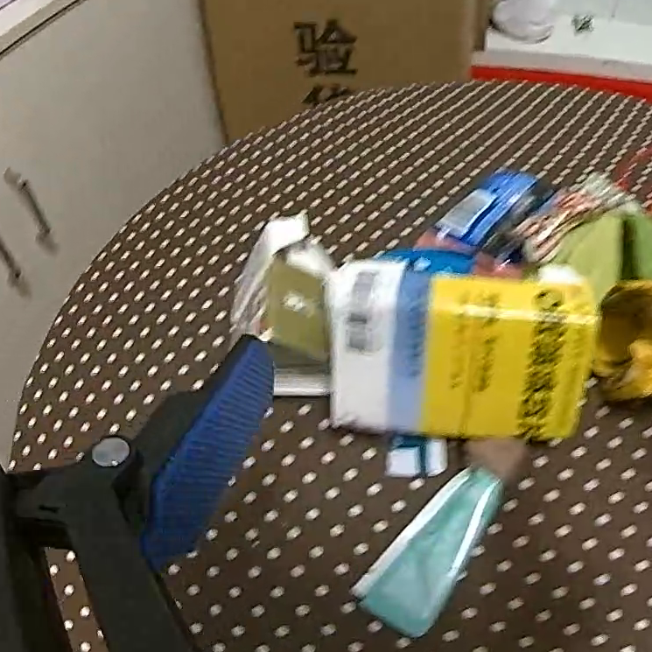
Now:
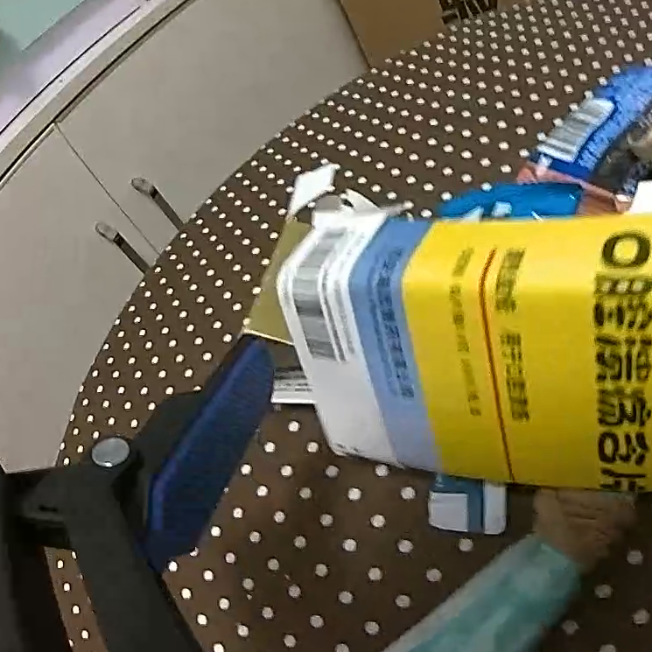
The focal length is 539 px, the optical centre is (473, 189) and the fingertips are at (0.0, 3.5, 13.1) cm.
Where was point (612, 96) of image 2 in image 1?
[492, 192]
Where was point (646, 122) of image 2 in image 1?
[516, 215]
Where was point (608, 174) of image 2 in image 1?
[488, 248]
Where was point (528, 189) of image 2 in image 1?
[438, 254]
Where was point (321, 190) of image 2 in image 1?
[302, 239]
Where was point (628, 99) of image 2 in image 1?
[504, 196]
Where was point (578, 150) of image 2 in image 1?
[467, 229]
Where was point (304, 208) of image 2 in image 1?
[283, 249]
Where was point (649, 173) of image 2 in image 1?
[516, 250]
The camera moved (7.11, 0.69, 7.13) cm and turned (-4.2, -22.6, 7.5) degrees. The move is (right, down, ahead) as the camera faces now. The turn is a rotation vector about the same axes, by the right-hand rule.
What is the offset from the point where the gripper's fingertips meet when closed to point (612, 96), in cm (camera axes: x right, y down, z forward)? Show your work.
Same point in image 1: (492, 192)
Lens distortion: small
With the camera's turn undone = (492, 192) rotated by (4.2, 22.6, -7.5) degrees = (717, 133)
Disparity in x = 717 - 612 = 105 px
Pixels from centre = 717 - 473 = 244 px
Depth = (focal length · move right - pixels from centre · move ahead) / disparity = (539 · 7.11 - 244 · 7.13) / 105 = (3832.29 - 1739.72) / 105 = 2092.57 / 105 = 19.9 cm
Right of the camera ≈ 5.3 cm
Down from the camera ≈ -3.6 cm
Offset = (right, down, depth) - fingertips = (5.3, -3.6, 19.9) - (0.0, 3.5, 13.1) = (5.3, -7.1, 6.8) cm
Would closing now pinch that exact spot? no
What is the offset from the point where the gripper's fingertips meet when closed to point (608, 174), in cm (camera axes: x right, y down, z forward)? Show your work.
Same point in image 1: (488, 248)
Lens distortion: small
With the camera's turn undone = (488, 248) rotated by (4.2, 22.6, -7.5) degrees = (720, 194)
Disparity in x = 720 - 608 = 112 px
Pixels from centre = 720 - 473 = 247 px
Depth = (focal length · move right - pixels from centre · move ahead) / disparity = (539 · 7.11 - 247 · 7.13) / 112 = (3832.29 - 1761.11) / 112 = 2071.18 / 112 = 18.5 cm
Right of the camera = (x - centre x) · depth / focal length = (608 - 473) · 18.5 / 539 = 4.6 cm
Down from the camera = (y - centre y) · depth / focal length = (174 - 189) · 18.5 / 539 = -0.5 cm
Offset = (right, down, depth) - fingertips = (4.6, -0.5, 18.5) - (0.0, 3.5, 13.1) = (4.6, -4.0, 5.4) cm
Would closing now pinch that exact spot? no
